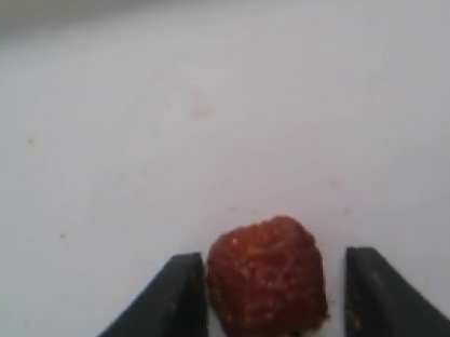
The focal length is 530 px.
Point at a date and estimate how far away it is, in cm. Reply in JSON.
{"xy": [268, 284], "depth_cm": 9.6}
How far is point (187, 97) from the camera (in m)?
0.114
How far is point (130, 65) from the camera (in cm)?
11.2
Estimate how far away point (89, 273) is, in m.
0.126
